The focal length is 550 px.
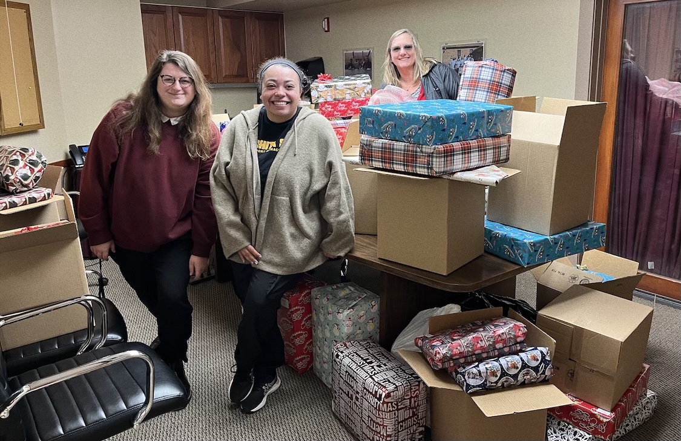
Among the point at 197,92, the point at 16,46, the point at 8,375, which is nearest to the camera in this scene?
the point at 8,375

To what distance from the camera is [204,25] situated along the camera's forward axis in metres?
5.68

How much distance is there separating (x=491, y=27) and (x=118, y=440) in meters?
3.51

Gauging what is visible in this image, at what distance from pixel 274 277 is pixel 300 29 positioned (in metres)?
4.58

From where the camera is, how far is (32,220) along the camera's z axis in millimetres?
2248

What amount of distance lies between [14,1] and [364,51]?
288 centimetres

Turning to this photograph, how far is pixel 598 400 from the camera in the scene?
1896mm

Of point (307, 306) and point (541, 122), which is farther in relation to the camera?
point (307, 306)

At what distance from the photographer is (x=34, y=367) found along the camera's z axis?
1.87 meters

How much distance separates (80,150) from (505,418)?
12.1ft

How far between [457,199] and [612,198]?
2.12 m

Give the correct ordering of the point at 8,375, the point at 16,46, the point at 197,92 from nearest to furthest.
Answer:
1. the point at 8,375
2. the point at 197,92
3. the point at 16,46

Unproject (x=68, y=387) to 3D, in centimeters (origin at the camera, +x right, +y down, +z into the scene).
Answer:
(-79, 49, 160)

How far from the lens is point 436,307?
235 cm

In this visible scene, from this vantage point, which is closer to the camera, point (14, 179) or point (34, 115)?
point (14, 179)

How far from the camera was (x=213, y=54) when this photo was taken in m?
5.80

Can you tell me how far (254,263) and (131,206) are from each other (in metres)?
0.53

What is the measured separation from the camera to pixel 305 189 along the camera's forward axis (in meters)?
2.05

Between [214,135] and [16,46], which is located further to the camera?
[16,46]

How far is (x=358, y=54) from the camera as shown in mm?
5312

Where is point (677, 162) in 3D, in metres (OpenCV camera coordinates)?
(1.90, -0.33, 3.09)

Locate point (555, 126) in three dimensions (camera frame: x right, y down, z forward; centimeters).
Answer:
(73, -32, 187)

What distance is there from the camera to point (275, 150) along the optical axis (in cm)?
208
